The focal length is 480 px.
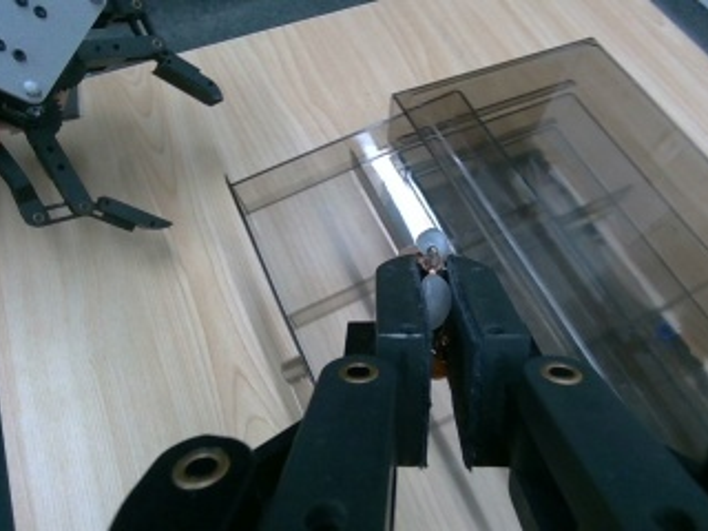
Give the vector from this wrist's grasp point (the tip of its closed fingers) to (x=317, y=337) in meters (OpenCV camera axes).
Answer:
(-0.039, 0.038, 0.189)

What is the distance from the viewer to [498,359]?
0.07 meters

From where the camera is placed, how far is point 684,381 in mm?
269

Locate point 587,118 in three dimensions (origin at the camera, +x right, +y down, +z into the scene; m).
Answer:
(0.148, -0.093, 0.294)

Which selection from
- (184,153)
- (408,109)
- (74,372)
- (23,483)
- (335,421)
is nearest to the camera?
(335,421)

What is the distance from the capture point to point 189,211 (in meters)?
0.34

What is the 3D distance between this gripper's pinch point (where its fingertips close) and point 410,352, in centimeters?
3.6

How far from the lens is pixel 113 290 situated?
1.040 feet

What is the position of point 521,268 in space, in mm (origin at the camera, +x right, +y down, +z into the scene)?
(72, 1, 202)

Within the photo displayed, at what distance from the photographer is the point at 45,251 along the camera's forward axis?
331 mm

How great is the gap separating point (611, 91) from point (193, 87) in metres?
0.26

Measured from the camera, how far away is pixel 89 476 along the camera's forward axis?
269 mm

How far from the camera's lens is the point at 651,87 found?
15.45 inches

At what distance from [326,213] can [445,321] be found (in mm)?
253

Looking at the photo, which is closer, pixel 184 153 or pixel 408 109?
pixel 408 109

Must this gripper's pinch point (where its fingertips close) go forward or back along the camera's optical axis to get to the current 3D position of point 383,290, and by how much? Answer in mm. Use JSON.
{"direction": "back", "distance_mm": 20}

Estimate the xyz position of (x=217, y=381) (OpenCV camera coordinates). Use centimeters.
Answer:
(-8.0, 6.9, 29.0)

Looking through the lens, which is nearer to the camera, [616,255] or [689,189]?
[689,189]

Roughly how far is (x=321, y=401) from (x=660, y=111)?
26.9 cm

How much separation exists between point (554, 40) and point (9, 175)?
1.372 feet

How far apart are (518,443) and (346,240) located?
265 mm

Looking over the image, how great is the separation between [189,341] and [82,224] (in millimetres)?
118

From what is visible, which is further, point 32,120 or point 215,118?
point 215,118

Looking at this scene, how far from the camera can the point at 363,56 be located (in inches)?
16.06

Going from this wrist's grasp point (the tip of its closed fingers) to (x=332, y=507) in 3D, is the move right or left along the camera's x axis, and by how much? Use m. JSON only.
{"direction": "left", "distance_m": 0.019}

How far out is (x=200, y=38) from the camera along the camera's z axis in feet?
4.31

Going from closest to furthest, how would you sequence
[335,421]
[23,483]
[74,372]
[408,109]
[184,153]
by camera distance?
1. [335,421]
2. [408,109]
3. [23,483]
4. [74,372]
5. [184,153]
